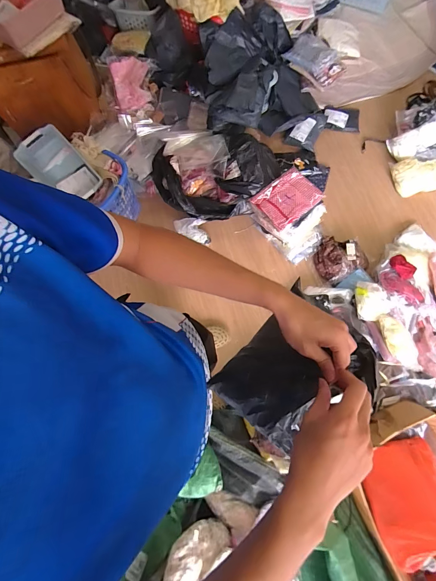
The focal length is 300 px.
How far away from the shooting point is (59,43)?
3.879 feet

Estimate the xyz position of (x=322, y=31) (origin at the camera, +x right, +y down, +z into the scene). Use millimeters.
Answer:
(697, -1726, 1738)

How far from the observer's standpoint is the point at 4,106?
135.2 cm

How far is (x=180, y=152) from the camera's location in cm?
152.0

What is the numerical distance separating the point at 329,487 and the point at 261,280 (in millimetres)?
239

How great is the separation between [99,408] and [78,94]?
5.102 ft

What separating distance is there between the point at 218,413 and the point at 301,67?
6.768 ft

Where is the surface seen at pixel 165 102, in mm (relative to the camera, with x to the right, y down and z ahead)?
(-275, -1060, 1604)

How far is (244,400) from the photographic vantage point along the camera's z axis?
468 mm

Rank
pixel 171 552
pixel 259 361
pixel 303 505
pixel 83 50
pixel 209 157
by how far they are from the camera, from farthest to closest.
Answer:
pixel 83 50
pixel 209 157
pixel 171 552
pixel 259 361
pixel 303 505

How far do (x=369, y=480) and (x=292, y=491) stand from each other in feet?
3.462

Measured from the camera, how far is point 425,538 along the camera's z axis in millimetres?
905

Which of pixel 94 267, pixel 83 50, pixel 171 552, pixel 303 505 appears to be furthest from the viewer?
pixel 83 50

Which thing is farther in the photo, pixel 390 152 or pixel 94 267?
pixel 390 152

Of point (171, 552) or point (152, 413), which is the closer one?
point (152, 413)

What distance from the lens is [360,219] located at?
166.1 cm

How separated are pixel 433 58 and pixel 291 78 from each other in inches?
37.26

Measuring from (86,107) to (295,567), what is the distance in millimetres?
1774

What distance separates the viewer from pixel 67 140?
129.2 centimetres

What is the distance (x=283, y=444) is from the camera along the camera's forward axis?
16.69 inches

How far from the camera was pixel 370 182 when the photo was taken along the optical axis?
5.358 ft

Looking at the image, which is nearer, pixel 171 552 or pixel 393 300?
pixel 171 552

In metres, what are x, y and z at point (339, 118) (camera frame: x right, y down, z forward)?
(0.757, -1.063, 1.653)
